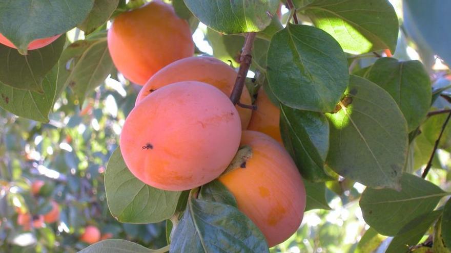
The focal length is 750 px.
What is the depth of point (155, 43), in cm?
56.1
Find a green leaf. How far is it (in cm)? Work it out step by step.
Position in the image: (368, 137)
Opposite edges: (361, 77), (375, 187)
Size in the image = sqrt((375 - 361)**2 + (187 - 77)**2) = 111 px
True size ~ 7.1 cm
Depth = focal length * true size / size in the image = 750 * 7.1 / 111 = 48.0 cm
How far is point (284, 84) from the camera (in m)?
0.46
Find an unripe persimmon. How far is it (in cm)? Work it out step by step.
Position in the image: (181, 136)
Opposite edges: (126, 162), (236, 109)
Size in the image = sqrt((236 - 126)**2 + (162 - 109)**2) = 122 px
True size ~ 7.0 cm
Depth = focal length * true size / size in the image = 750 * 7.0 / 122 = 43.0 cm
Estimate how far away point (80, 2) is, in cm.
42.1
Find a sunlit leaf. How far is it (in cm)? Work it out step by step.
Position in the image: (400, 204)
Opposite edges: (364, 217), (439, 188)
Size in the image = sqrt((439 - 364)**2 + (217 - 188)**2) = 80 px
True size ~ 6.1 cm
Depth = focal length * true size / size in the image = 750 * 6.1 / 80 = 57.2 cm
